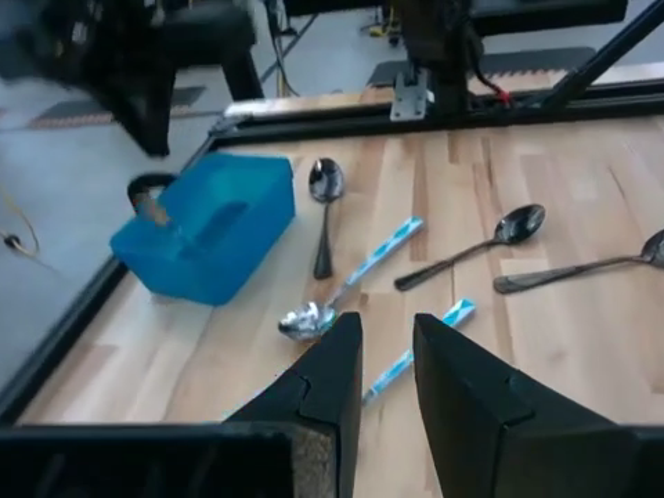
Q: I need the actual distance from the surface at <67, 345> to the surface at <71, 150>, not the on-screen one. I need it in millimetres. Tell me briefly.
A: The distance from the surface at <67, 345> to the surface at <71, 150> is 3131 mm.
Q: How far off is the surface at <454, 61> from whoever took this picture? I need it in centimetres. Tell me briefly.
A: The range from the camera to the surface at <454, 61> is 57.9 cm.
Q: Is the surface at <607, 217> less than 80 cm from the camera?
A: yes
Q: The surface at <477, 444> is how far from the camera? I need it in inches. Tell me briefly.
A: The camera is separated from the surface at <477, 444> by 2.6 in.
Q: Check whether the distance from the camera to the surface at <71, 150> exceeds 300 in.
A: no
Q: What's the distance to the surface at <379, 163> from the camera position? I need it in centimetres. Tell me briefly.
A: The camera is separated from the surface at <379, 163> by 59.9 cm.
